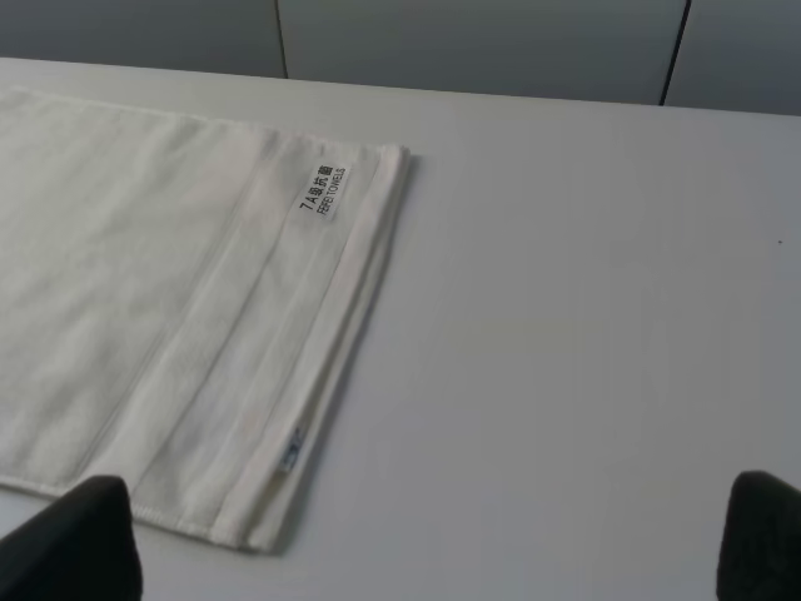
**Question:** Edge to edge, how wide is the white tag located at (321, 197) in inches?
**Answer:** 1.1

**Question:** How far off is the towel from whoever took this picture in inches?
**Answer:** 19.9

